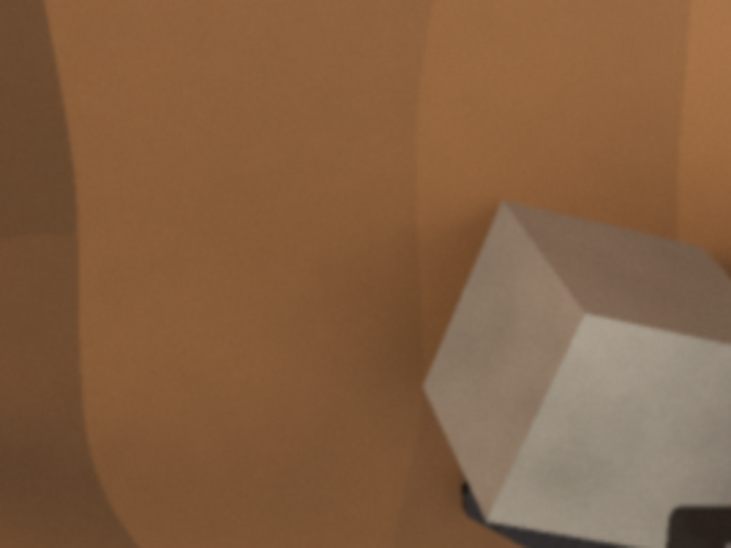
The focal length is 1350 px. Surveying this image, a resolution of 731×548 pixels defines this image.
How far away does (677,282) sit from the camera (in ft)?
0.615

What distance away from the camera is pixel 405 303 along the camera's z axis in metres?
0.198

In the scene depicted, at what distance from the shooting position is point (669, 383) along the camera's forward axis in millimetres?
174

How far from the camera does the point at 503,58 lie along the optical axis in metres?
0.183

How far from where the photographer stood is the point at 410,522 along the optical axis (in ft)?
0.715

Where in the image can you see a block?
[606,380]
